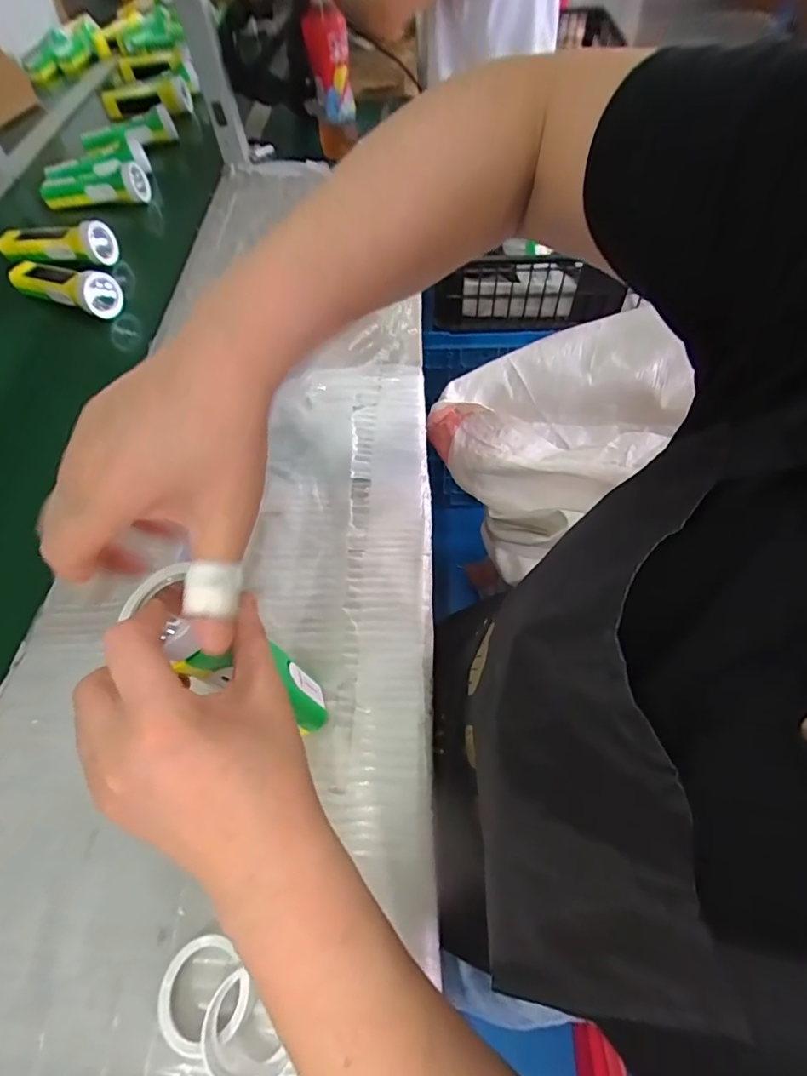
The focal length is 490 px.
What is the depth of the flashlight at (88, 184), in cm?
79.1
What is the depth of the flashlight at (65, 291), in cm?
65.7
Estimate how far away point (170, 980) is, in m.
0.275
